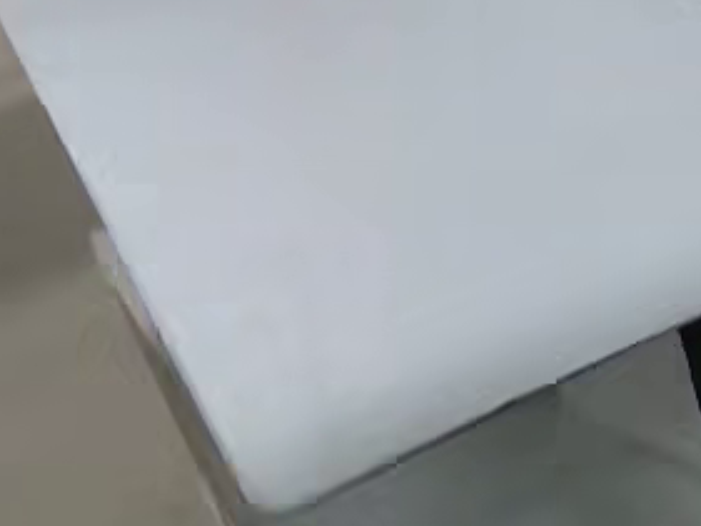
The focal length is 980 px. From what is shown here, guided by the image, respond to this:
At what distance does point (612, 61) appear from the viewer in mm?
104

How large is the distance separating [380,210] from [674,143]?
0.028 meters

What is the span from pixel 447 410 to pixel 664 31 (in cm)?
5.3

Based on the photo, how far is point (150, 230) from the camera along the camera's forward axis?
0.306ft

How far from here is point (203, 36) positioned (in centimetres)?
11.9

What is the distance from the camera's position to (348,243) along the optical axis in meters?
0.088

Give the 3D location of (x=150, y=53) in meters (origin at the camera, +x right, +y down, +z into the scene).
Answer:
(-0.025, -0.026, 0.117)

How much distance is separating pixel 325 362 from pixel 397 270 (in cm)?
1.1

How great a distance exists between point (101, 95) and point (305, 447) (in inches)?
2.21

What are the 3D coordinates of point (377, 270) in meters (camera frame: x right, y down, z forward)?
(0.002, 0.001, 0.086)

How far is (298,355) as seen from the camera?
0.080m

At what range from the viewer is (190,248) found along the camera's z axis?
0.298 feet

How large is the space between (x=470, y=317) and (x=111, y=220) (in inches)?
1.49

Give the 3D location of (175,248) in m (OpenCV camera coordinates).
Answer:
(-0.017, -0.001, 0.091)

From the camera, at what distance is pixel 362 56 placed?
111mm

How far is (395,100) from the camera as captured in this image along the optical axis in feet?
0.340

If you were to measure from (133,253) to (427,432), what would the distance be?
3.3 centimetres

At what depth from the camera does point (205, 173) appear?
3.89 inches
